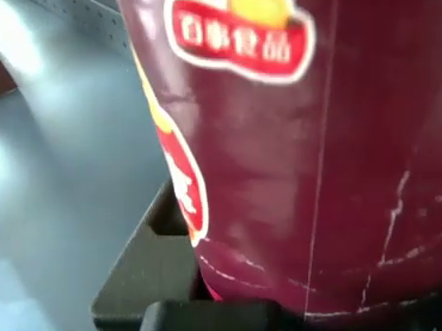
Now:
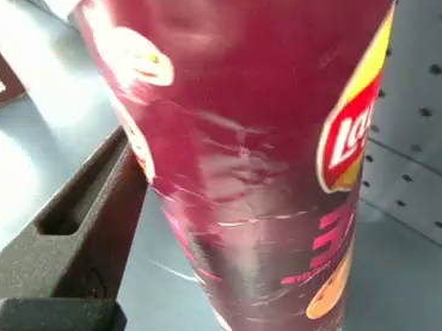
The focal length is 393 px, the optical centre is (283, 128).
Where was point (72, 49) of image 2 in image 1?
[63, 46]
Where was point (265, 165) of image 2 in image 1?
moved
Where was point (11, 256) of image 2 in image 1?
on the gripper
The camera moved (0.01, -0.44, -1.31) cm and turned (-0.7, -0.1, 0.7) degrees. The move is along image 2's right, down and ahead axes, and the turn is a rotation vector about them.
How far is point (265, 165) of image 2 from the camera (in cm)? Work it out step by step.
In image 1: it moved, so can't triangulate
Depth by eye ≈ 7.5 cm
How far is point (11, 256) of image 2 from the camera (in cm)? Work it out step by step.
In image 1: it moves with the camera, so can't triangulate
Depth by eye ≈ 7.0 cm
